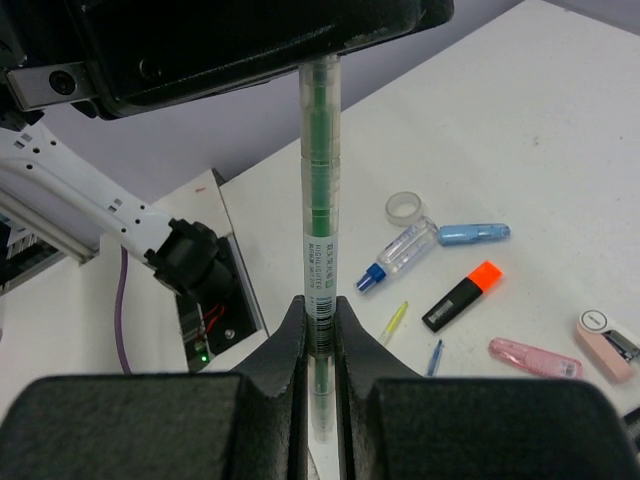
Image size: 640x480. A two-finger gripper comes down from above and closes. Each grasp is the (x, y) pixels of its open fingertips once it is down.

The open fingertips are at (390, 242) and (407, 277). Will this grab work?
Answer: Yes

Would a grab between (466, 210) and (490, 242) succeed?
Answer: No

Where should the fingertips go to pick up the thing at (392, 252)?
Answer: [[400, 229], [425, 267]]

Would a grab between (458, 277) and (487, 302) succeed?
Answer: Yes

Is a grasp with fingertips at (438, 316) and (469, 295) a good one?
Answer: No

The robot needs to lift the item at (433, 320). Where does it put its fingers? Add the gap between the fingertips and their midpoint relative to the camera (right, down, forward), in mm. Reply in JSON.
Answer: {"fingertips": [[447, 285], [476, 312]], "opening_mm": 48, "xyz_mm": [157, 62, 460]}

